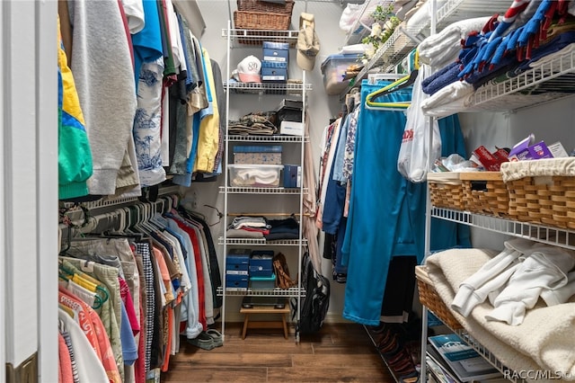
Input: What size is the folded cap @ column 307, row 42 along its longest edge?
(A) 1.56 meters (B) 0.73 meters (C) 0.34 meters (D) 3.32 meters
Output: C
Input: Work out which of the woven storage basket @ column 433, row 298 and the blue storage box @ column 258, row 154 is closer to the camera.
(A) the woven storage basket (B) the blue storage box
Output: A
Input: How far from the folded cap @ column 307, row 42 is the blue storage box @ column 258, row 154?
(A) 0.41 meters (B) 0.74 meters (C) 2.40 meters (D) 1.34 meters
Output: B
